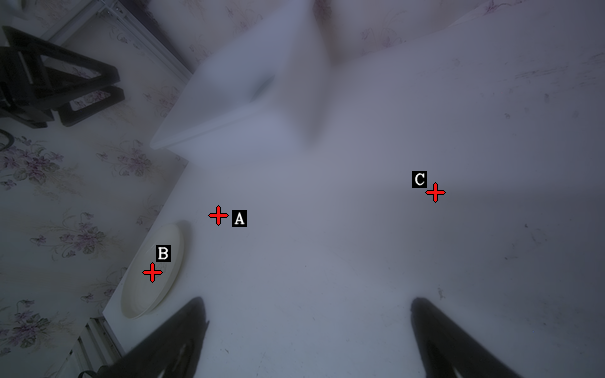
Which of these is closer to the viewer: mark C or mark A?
mark C
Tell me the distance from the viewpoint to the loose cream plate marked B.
516mm
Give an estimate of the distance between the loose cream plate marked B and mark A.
221mm
